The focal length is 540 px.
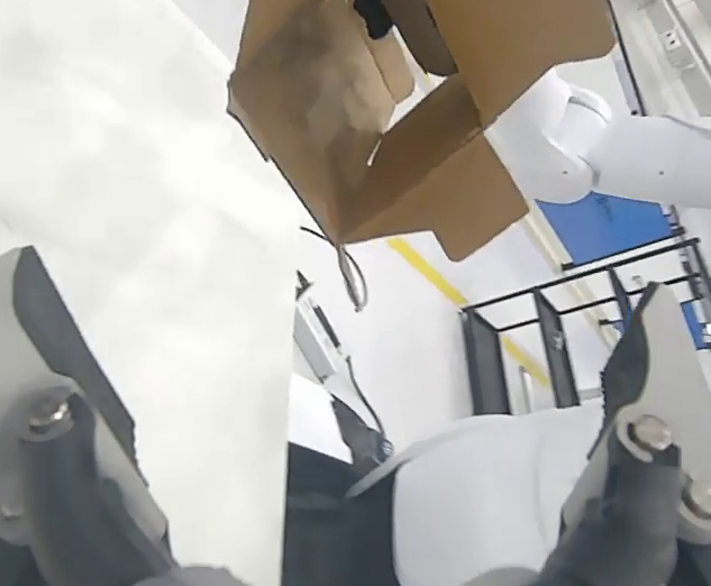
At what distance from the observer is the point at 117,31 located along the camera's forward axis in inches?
19.12

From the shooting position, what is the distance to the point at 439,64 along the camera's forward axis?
228mm

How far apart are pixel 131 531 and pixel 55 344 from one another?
0.119ft

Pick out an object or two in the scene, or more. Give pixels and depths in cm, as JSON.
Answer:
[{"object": "carton", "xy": [373, 89], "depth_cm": 30.4}]

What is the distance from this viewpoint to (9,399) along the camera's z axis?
0.079 m

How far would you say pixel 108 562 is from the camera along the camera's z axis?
6.5 centimetres

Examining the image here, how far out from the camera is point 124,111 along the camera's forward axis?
0.467 m

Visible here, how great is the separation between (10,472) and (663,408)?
101mm

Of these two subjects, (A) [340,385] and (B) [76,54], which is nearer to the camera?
(B) [76,54]

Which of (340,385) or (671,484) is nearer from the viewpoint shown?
(671,484)

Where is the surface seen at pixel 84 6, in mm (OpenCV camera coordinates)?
(-242, -256, 459)

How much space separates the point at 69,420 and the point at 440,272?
101.53 inches

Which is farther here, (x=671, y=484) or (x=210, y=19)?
(x=210, y=19)

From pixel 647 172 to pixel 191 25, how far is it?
1.680 ft

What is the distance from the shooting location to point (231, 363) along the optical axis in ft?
1.644

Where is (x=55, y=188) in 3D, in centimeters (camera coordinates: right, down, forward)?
(-22.2, -7.7, 39.1)

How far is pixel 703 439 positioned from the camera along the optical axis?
0.084 m

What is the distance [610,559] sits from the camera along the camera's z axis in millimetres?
65
